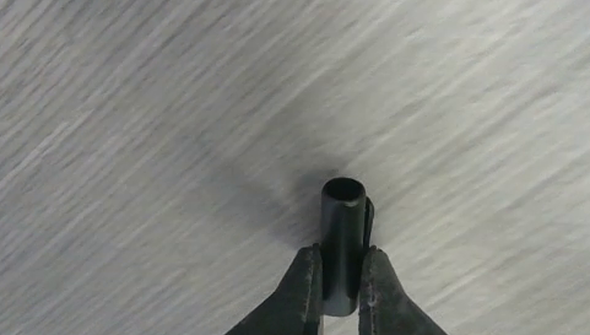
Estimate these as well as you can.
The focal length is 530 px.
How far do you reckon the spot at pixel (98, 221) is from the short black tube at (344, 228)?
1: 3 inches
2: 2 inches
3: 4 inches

1: 3 inches

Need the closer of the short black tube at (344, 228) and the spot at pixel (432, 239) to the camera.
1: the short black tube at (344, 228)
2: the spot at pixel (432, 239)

1: the short black tube at (344, 228)

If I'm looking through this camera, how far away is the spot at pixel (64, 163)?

5 inches

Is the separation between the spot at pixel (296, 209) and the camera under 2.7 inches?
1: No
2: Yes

1: No

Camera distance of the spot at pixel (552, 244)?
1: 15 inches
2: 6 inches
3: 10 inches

2: 6 inches

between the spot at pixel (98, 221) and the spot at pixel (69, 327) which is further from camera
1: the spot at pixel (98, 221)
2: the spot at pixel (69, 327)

2: the spot at pixel (69, 327)

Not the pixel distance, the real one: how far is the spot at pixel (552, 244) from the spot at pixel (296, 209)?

3 inches

